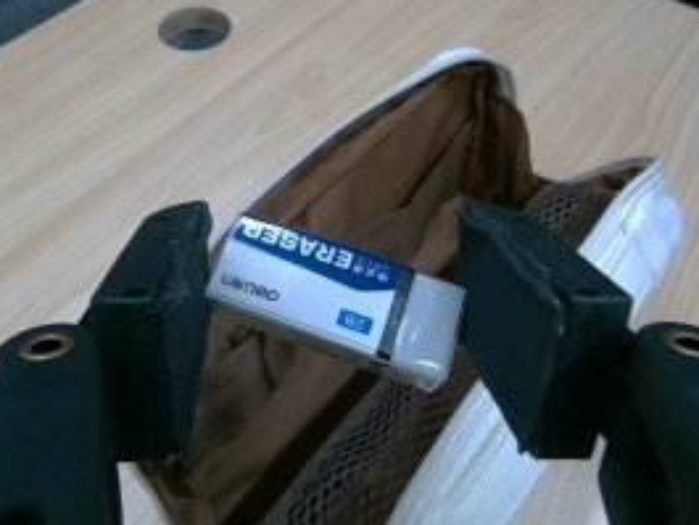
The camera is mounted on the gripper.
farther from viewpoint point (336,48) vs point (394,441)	Point (336,48).
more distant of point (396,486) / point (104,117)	Point (104,117).
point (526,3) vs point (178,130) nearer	Point (178,130).
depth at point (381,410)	18.7 centimetres.
